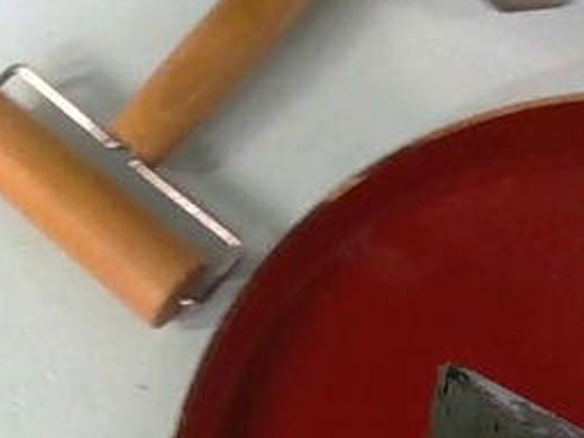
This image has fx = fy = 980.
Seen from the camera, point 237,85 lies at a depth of 38 cm.
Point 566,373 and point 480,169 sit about 8 cm from each other.
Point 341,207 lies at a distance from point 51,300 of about 11 cm.
